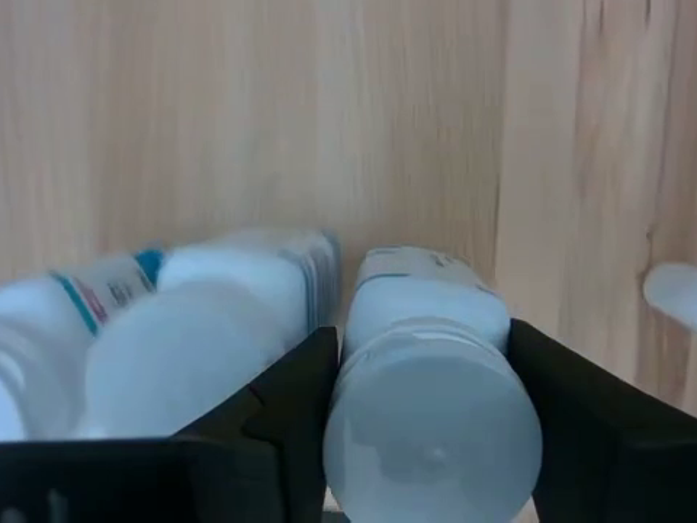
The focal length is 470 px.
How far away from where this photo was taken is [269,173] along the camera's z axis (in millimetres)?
166

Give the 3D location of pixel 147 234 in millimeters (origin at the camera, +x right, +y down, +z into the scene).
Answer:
(-73, -10, 175)

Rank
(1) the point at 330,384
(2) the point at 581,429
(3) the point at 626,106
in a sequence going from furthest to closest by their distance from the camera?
(3) the point at 626,106 → (1) the point at 330,384 → (2) the point at 581,429

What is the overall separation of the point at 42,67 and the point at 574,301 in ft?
0.998

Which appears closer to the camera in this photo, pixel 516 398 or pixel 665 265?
pixel 516 398

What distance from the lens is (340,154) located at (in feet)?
0.539

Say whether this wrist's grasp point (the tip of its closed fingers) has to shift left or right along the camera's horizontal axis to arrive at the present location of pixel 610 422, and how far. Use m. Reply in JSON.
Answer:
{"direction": "right", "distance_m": 0.020}

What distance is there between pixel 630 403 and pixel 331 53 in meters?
0.139

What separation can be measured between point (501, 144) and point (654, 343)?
167 millimetres

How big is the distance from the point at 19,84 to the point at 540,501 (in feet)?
0.670

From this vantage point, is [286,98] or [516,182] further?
[516,182]

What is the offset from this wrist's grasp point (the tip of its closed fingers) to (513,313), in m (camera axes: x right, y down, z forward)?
(0.095, 0.014, 0.201)

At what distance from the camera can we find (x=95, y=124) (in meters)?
0.170

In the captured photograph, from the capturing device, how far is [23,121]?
17.3 cm

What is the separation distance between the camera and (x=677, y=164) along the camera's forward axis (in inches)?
11.08

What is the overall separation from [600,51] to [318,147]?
0.217 meters

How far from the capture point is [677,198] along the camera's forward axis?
0.284m

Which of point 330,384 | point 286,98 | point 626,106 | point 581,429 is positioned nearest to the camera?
point 581,429

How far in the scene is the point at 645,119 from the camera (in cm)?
28.0

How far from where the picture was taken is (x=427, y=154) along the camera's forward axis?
0.300m

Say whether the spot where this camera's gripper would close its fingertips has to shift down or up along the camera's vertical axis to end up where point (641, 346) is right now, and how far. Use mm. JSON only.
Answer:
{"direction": "down", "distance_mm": 36}

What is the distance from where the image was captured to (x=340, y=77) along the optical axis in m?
0.163

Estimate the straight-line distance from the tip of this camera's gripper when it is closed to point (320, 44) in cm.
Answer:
10.8

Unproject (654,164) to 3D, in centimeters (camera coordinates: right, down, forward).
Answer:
(19.1, -6.0, 28.3)

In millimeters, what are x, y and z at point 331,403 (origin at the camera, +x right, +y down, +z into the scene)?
(-3, 26, 85)

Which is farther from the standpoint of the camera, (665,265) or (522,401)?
(665,265)

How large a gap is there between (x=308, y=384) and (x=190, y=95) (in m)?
0.125
